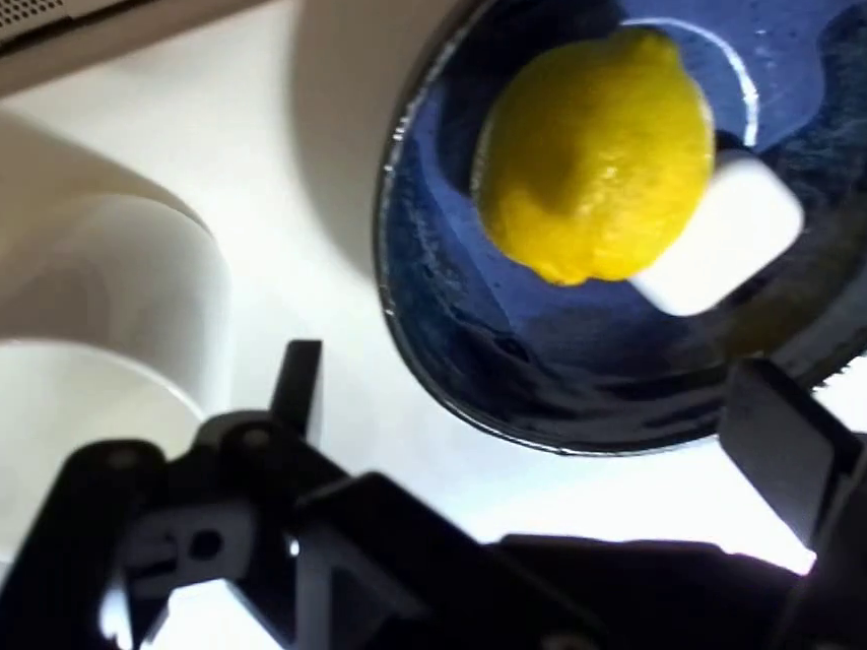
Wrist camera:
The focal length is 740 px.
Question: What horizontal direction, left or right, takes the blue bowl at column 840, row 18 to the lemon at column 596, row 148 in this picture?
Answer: Left

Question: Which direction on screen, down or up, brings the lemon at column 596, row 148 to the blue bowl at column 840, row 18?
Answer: Up

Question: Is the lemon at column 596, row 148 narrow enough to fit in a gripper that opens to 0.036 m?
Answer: No

